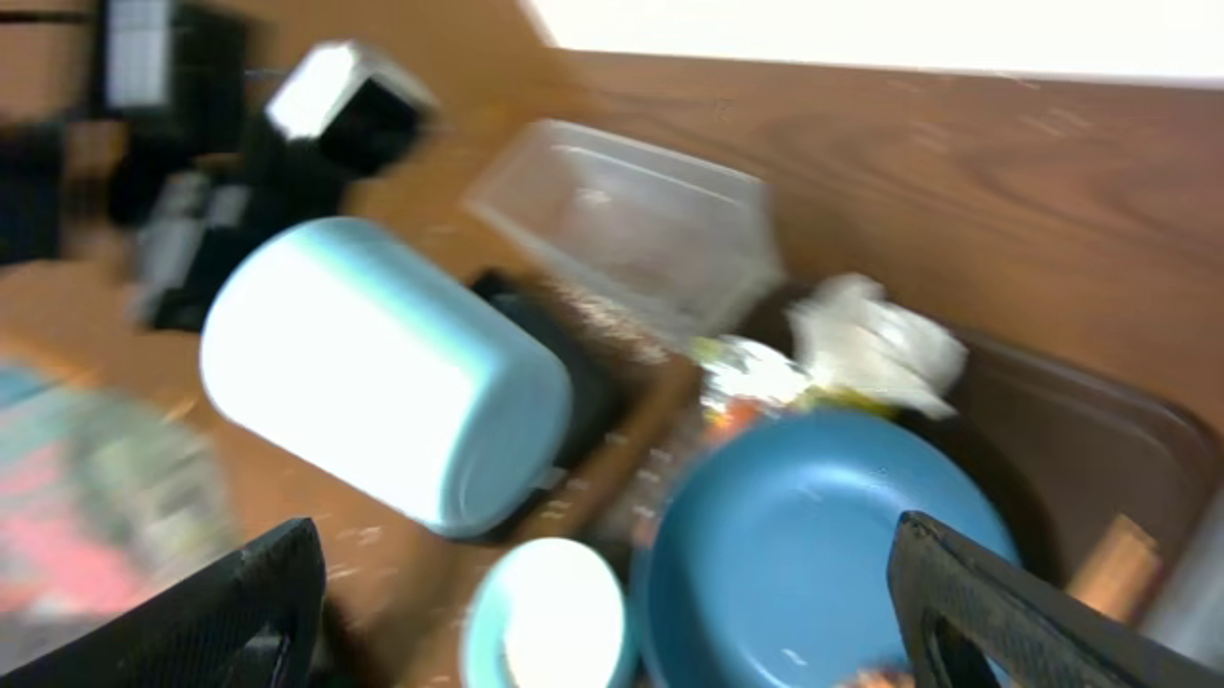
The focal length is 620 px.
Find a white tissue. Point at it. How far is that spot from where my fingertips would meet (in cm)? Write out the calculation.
Where the fingertips would meet: at (604, 568), depth ≈ 9.5 cm
White tissue: at (873, 350), depth ≈ 41.6 cm
Forward = object depth - fingertip depth = 41.6 - 9.5 = 32.1 cm
Right of the fingertips ≈ 17.9 cm
Down from the fingertips ≈ -2.8 cm
Distance = √(forward² + right² + down²) = √(32.1² + 17.9² + (-2.8)²) = 36.9 cm
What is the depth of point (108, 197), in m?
0.269
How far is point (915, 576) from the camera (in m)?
0.094
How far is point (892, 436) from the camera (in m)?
0.359
